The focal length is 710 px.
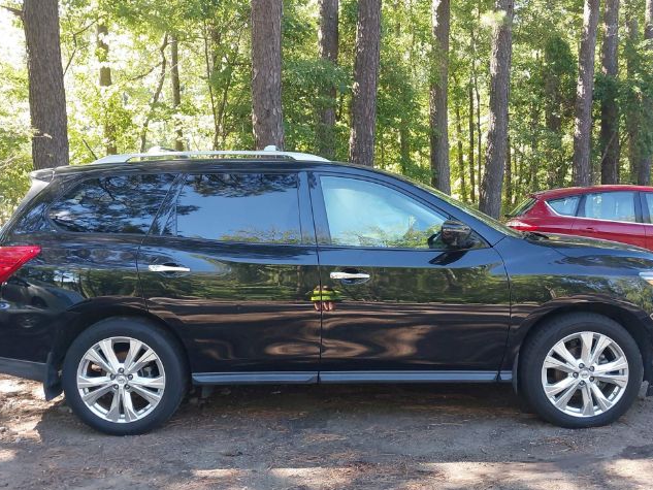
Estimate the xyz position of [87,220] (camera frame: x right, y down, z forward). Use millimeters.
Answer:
(-1686, -173, 5015)

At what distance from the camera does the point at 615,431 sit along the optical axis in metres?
4.83

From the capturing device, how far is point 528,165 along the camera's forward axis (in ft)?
90.9

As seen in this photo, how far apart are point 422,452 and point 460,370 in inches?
26.7

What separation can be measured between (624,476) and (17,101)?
2342 cm

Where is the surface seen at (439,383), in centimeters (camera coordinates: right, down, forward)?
(79, 97, 492)

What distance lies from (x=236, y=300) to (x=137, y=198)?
105 cm

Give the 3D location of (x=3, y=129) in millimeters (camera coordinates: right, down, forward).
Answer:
(-5405, -1932, 11970)

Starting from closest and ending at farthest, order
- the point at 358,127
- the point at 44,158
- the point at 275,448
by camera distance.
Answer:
the point at 275,448 < the point at 44,158 < the point at 358,127

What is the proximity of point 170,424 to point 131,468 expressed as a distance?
785 millimetres

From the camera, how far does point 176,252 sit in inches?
191

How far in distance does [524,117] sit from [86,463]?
23795mm

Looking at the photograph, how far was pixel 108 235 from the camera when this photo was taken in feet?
16.2

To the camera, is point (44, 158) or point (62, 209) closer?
point (62, 209)

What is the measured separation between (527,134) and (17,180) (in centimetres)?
1692

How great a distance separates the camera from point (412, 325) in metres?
4.81

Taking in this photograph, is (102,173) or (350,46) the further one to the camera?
(350,46)

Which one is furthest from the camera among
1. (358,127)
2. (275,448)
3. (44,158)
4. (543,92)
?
(543,92)

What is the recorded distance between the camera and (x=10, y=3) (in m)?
21.3

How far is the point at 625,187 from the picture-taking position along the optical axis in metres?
10.2

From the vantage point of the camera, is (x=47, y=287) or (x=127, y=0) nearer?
(x=47, y=287)

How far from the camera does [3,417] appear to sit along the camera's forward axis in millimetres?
5341

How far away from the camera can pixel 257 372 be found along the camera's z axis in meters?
4.88
